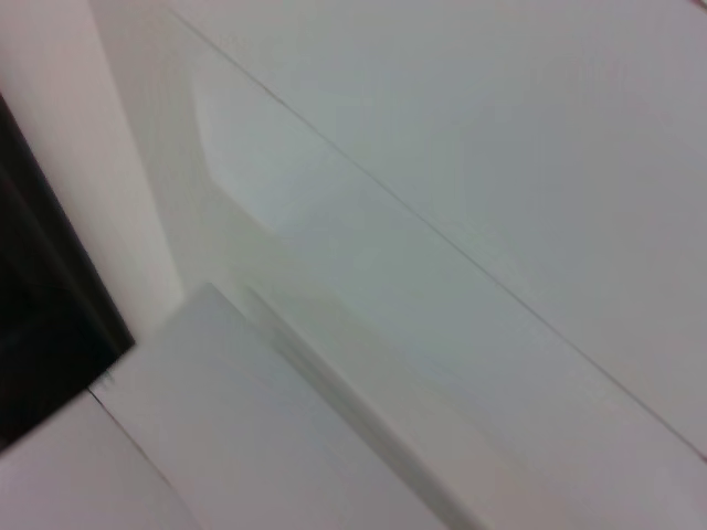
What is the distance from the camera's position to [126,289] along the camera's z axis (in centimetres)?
261.2

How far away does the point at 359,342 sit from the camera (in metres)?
1.145

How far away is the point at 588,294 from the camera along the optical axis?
2.036ft

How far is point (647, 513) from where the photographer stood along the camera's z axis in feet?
2.575

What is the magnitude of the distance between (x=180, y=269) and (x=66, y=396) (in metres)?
2.143

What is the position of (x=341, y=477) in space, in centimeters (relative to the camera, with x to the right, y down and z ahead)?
(-3.8, 41.8, 133.4)

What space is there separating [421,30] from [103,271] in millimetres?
2351

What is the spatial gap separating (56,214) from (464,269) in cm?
192.5

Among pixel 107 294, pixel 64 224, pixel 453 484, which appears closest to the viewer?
pixel 453 484

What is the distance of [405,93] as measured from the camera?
63.3 cm

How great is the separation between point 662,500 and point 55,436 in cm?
117.5

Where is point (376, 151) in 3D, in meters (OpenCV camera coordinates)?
(0.017, -0.127, 0.734)

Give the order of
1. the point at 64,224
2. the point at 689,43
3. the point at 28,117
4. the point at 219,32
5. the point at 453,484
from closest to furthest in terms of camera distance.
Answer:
the point at 689,43
the point at 219,32
the point at 453,484
the point at 28,117
the point at 64,224

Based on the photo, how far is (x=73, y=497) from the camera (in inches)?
53.44

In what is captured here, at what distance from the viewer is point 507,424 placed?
913 mm

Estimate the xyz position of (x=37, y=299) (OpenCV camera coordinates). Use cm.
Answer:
(-157.5, 15.7, 328.3)

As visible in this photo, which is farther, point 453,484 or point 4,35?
point 4,35

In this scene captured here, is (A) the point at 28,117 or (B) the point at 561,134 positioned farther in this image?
(A) the point at 28,117

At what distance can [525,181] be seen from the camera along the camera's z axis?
0.589m

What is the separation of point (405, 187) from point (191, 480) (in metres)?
0.901

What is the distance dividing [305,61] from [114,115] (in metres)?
0.726

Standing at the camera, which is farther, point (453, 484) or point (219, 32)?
point (453, 484)

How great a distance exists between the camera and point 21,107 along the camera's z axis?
1.888 metres
